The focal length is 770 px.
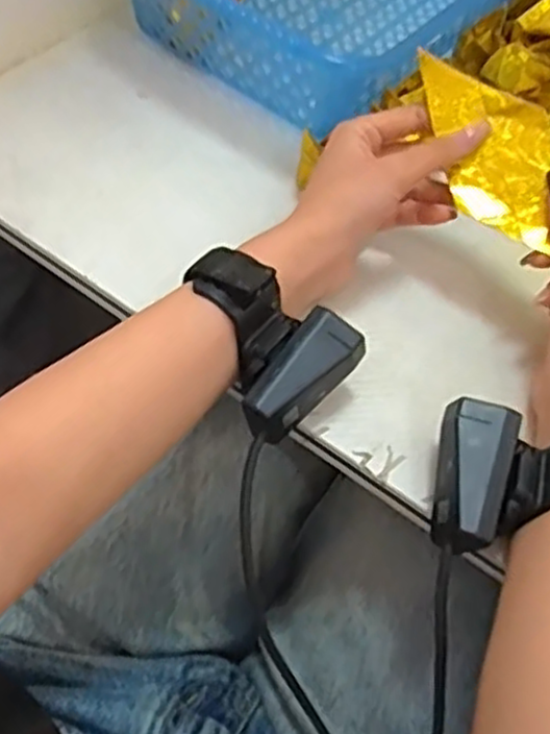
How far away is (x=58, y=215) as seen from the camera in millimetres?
468

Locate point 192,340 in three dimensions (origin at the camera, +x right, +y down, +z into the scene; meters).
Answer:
(-0.039, -0.013, 0.364)

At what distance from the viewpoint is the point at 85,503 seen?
1.071 feet

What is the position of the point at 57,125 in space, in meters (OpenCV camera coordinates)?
(-0.148, -0.164, 0.514)

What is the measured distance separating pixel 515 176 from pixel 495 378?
0.113m

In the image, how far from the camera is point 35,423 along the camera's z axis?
315mm

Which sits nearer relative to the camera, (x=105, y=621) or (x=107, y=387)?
(x=107, y=387)

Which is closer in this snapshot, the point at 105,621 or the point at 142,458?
the point at 142,458

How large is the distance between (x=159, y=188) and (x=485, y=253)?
0.697 feet

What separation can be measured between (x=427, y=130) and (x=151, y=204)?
0.173 meters

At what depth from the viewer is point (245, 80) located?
54.5 centimetres

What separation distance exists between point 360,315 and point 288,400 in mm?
99

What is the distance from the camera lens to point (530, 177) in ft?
1.438

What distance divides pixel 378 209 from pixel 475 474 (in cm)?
15.3

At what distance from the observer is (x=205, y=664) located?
1.548ft

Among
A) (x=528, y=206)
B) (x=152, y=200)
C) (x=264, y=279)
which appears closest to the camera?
(x=264, y=279)

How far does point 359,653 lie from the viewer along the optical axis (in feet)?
1.468

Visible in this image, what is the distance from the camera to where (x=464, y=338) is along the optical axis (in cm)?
46.6

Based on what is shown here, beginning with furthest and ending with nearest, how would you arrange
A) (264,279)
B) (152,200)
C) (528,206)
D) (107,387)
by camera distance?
(152,200) → (528,206) → (264,279) → (107,387)

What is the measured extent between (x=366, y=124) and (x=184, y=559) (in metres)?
0.280

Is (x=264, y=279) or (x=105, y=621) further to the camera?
(x=105, y=621)

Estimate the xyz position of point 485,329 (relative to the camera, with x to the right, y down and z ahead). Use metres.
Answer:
(0.125, -0.022, 0.472)

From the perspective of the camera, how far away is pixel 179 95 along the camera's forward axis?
551mm
